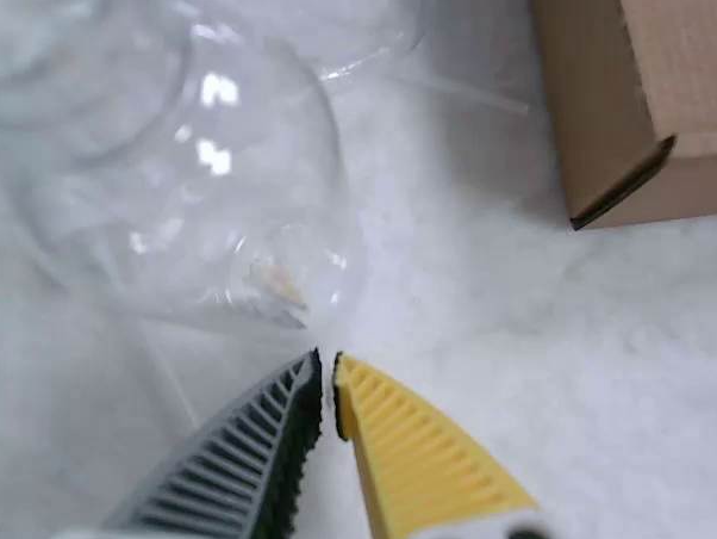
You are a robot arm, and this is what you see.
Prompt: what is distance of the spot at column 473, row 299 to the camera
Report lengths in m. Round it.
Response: About 0.15 m

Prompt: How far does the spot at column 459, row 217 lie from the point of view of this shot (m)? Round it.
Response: About 0.15 m

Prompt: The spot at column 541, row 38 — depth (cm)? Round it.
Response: About 16 cm

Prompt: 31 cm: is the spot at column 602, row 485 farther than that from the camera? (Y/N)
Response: N

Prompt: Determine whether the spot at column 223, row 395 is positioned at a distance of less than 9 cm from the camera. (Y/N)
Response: N

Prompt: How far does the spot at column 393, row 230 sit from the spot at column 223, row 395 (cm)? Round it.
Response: About 7 cm

